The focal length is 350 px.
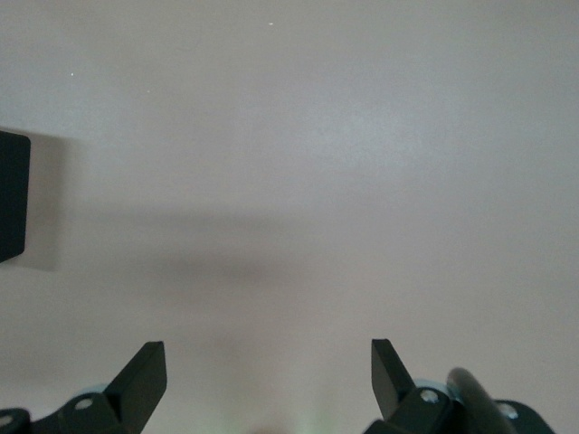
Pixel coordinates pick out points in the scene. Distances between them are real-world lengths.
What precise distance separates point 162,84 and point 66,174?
0.25m

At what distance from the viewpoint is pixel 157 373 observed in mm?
143

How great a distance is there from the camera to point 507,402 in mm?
95

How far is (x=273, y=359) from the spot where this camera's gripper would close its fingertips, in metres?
0.56

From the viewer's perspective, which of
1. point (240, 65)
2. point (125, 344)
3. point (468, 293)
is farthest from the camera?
point (125, 344)

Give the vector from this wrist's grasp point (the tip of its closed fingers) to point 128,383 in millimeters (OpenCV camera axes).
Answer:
(-44, -4, -47)

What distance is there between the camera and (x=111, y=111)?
2.039ft

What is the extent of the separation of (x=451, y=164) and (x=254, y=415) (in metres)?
0.61

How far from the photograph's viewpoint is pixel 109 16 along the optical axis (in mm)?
599

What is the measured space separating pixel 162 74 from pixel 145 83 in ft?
0.11

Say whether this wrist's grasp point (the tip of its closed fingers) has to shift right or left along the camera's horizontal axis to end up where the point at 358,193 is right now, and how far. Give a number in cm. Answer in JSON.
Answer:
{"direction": "right", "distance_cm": 13.0}

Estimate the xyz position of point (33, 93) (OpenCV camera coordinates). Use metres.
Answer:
(-0.464, -0.224, 0.622)

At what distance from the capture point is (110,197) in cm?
64.5

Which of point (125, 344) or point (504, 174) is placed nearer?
point (504, 174)

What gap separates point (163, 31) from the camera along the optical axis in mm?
599

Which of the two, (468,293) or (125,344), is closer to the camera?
(468,293)

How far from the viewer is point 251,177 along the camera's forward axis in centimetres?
62.9

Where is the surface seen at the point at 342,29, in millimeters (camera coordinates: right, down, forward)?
(85, -319, 586)

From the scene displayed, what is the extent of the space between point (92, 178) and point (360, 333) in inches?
22.69

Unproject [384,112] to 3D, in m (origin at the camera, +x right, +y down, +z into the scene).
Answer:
(0.161, -0.183, 0.603)

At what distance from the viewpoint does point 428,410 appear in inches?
3.85

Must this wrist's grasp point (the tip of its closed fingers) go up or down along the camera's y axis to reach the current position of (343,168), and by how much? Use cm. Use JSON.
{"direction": "up", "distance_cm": 14.8}

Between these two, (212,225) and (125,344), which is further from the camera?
(125,344)

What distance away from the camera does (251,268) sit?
65.3cm

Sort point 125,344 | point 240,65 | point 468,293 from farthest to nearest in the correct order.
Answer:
point 125,344 → point 468,293 → point 240,65

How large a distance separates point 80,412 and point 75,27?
71.1 cm

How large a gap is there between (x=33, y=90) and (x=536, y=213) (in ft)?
3.03
